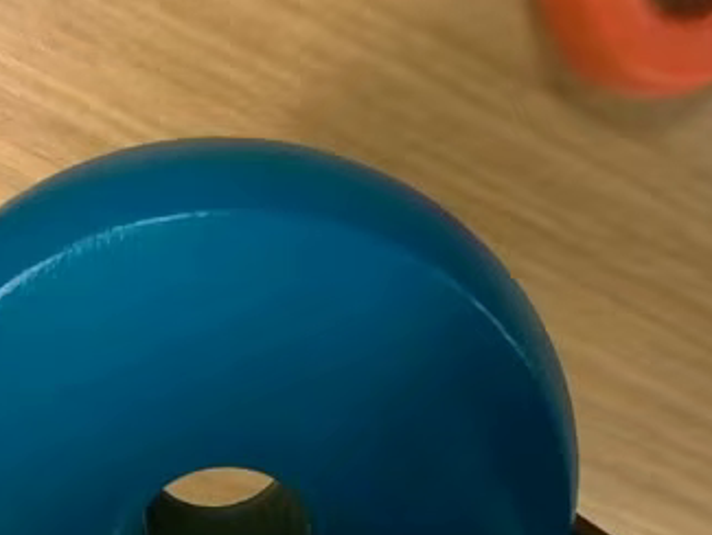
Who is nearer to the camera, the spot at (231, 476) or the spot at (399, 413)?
The spot at (399, 413).

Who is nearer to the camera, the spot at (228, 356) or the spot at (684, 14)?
The spot at (228, 356).

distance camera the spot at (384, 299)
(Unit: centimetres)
7.3 cm.

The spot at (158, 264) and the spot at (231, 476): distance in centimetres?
12.7 cm.

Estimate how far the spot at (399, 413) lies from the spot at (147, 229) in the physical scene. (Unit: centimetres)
2.7 cm.

